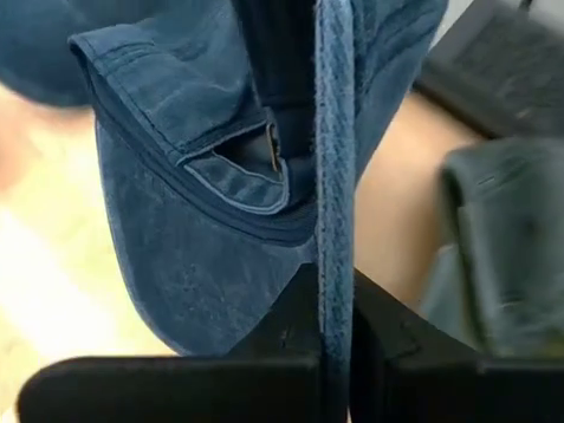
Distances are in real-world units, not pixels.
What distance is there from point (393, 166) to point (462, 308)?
0.12 m

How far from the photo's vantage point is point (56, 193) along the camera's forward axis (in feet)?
0.97

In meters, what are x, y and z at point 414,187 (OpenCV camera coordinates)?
(0.093, -0.017, 0.268)

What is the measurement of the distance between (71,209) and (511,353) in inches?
12.12

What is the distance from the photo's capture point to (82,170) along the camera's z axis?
0.30 metres

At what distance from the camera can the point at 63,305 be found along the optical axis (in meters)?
0.28

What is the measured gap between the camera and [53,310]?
0.28m

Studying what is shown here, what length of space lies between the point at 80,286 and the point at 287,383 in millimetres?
289

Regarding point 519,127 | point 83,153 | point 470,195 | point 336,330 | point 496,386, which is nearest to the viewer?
point 496,386

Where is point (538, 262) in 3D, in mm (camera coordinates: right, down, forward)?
(137, 27, 200)

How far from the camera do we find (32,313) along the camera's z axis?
10.96 inches

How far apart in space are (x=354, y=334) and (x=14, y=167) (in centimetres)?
33.1

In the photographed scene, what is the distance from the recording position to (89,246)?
28.6 centimetres

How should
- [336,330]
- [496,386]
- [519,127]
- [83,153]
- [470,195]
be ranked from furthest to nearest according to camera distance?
[83,153], [519,127], [470,195], [336,330], [496,386]

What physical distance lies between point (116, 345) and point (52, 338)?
0.05 metres

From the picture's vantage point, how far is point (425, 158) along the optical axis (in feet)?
0.88

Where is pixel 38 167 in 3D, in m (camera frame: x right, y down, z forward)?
(-0.194, -0.035, 0.305)

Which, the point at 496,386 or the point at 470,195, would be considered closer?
the point at 496,386

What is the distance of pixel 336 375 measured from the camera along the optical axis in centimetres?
6.9

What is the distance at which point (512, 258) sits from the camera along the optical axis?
0.20m

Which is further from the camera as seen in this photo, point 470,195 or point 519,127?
point 519,127

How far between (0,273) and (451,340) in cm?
32.8

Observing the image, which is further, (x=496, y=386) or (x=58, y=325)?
(x=58, y=325)
